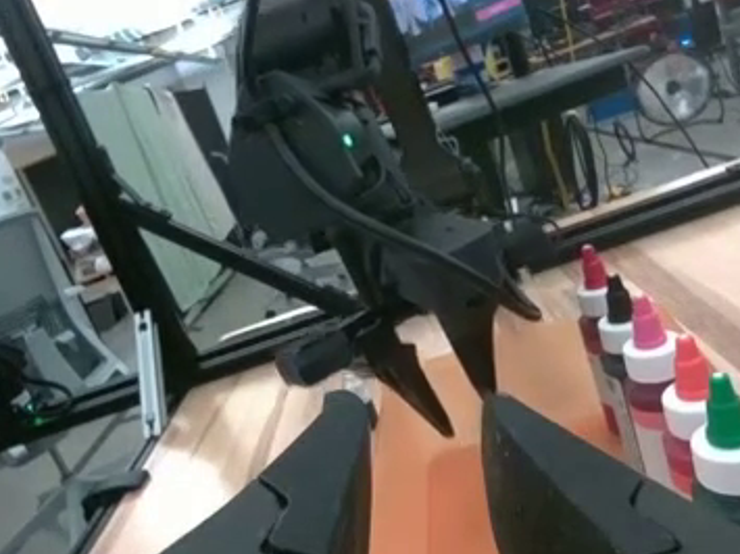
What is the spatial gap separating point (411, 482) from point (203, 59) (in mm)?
4998

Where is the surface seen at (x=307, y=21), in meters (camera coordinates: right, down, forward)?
(-0.035, -0.140, 0.377)

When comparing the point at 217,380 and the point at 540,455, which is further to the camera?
the point at 217,380

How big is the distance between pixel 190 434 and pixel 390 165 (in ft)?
1.314

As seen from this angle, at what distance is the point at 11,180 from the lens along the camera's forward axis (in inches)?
157.94

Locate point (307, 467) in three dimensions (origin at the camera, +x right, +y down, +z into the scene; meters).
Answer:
(-0.007, 0.022, 0.077)

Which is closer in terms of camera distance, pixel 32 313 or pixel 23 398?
pixel 23 398

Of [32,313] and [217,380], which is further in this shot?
[32,313]

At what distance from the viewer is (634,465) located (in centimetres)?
37.0

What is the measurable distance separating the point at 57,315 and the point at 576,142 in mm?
1754

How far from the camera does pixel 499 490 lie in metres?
0.094

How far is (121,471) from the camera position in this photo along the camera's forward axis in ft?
2.056

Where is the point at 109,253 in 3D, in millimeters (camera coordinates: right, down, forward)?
(-290, -26, 753)

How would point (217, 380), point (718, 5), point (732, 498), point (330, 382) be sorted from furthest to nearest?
point (718, 5) → point (217, 380) → point (330, 382) → point (732, 498)

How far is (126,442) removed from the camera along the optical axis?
0.780 meters

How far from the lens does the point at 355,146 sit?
0.352 meters

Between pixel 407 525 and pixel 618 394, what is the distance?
152 millimetres

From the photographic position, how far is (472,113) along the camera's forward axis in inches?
50.31

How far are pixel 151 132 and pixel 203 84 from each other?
51.9cm

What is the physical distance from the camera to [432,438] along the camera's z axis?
504 mm

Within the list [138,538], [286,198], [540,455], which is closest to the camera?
[540,455]

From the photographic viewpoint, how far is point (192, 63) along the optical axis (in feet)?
16.334

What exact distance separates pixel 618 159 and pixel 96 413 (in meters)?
3.838
